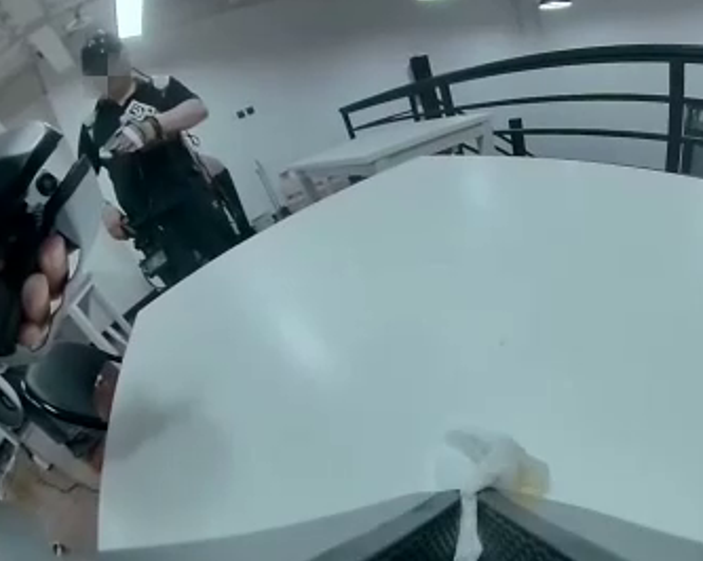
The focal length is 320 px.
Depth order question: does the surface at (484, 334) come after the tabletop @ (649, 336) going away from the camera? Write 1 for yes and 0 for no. 1
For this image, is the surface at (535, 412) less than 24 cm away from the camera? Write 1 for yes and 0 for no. 1
